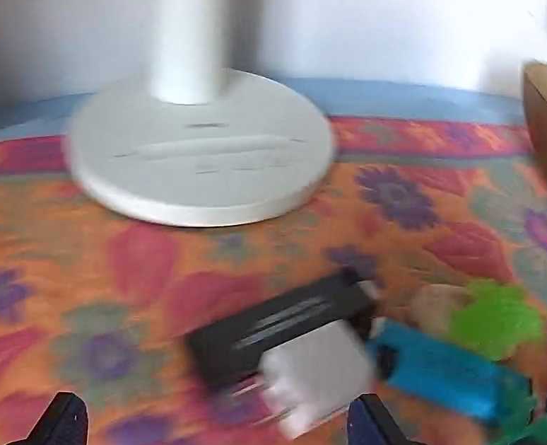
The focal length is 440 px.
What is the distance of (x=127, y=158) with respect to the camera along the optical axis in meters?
0.216

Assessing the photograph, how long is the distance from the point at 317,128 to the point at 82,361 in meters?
0.189

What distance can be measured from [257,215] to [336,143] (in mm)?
101

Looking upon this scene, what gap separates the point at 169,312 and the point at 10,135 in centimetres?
17.4

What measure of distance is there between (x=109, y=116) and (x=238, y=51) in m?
0.149

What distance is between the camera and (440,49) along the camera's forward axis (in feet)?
1.328

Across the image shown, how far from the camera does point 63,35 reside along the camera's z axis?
0.280 m

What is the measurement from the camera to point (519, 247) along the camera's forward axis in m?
0.240

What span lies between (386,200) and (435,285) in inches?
2.76

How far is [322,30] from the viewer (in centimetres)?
35.7

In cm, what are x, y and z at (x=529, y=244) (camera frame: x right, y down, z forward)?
(16.5, 0.8, 24.5)

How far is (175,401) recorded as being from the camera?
5.55 inches

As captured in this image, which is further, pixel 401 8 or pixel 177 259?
pixel 401 8

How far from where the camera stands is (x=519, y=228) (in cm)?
25.4

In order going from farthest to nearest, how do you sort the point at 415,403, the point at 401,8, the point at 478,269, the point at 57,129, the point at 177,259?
the point at 401,8
the point at 57,129
the point at 478,269
the point at 177,259
the point at 415,403

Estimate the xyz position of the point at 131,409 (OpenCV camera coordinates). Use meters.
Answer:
(-0.049, 0.065, 0.135)

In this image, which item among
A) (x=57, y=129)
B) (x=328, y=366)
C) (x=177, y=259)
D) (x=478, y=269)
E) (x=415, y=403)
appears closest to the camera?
(x=328, y=366)

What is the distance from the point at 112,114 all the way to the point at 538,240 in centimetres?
28.0

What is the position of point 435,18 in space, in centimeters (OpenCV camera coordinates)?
(16.4, -20.4, 37.7)

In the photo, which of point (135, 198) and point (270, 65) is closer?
point (135, 198)

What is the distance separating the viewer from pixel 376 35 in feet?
1.229

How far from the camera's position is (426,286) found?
188mm

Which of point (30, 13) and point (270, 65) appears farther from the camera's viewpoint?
point (270, 65)
